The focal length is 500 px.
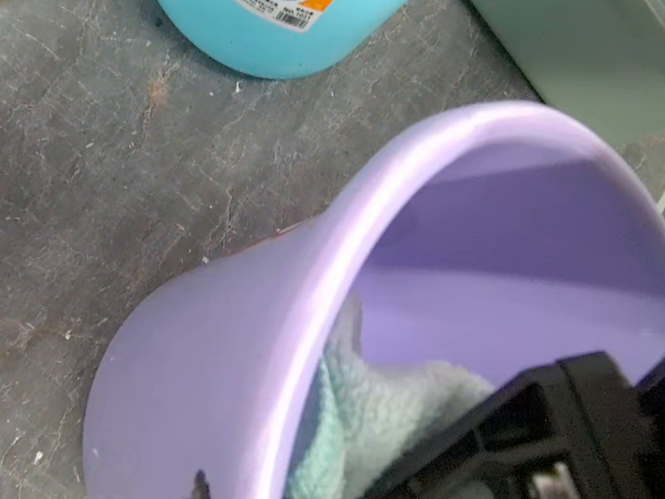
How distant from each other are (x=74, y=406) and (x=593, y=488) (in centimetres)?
23.3

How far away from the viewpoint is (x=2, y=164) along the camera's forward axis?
24.7 cm

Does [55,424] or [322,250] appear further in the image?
[55,424]

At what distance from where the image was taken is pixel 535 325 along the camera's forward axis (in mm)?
203

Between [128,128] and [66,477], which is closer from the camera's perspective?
[66,477]

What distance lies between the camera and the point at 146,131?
29.3cm

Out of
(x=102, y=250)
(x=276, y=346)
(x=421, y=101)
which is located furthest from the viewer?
(x=421, y=101)

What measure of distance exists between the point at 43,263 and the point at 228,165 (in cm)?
12.5

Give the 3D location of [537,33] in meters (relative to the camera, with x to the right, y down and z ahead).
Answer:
(0.155, -0.159, 0.439)

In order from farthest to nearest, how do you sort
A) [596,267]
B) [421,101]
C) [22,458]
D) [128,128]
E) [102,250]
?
[421,101]
[128,128]
[102,250]
[22,458]
[596,267]

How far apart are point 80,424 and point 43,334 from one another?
0.160 ft

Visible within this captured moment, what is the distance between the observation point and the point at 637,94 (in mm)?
427

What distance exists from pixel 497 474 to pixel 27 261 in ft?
0.788

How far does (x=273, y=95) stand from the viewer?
345 millimetres

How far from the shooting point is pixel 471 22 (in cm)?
46.0

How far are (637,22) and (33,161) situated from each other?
1.315 ft

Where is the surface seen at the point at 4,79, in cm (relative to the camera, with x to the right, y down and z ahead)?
(-18.5, -9.1, 25.7)

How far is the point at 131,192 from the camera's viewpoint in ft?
0.921

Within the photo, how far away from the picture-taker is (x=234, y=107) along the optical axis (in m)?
0.328

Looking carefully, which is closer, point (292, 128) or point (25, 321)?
point (25, 321)

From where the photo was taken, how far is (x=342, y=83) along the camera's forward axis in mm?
377

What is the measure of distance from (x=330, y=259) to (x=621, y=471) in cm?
6.1

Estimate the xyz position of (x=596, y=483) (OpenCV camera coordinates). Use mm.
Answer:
(44, 38, 98)
